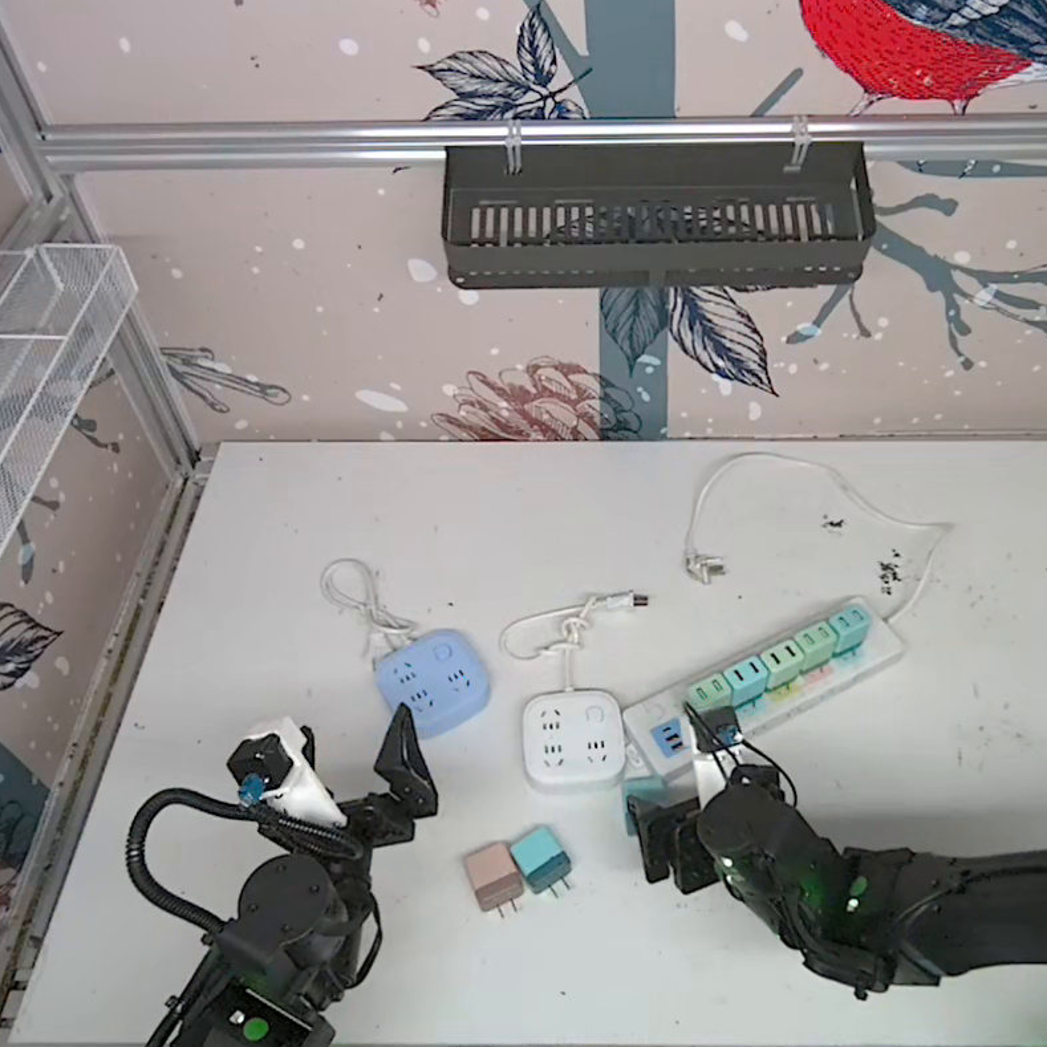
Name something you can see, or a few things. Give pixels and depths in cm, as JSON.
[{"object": "teal charger beside pink", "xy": [543, 861], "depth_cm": 86.8}, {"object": "pink USB charger plug", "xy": [492, 871], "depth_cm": 87.0}]
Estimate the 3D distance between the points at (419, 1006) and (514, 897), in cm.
12.4
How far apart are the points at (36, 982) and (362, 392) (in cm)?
71.4
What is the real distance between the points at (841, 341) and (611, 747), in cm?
57.1
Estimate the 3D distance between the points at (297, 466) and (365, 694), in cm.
35.9
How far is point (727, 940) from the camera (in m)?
0.850
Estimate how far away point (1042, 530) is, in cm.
113.6
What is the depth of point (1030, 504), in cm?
116.6
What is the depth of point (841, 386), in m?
1.222
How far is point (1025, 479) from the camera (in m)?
1.188
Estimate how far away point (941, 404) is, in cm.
122.5
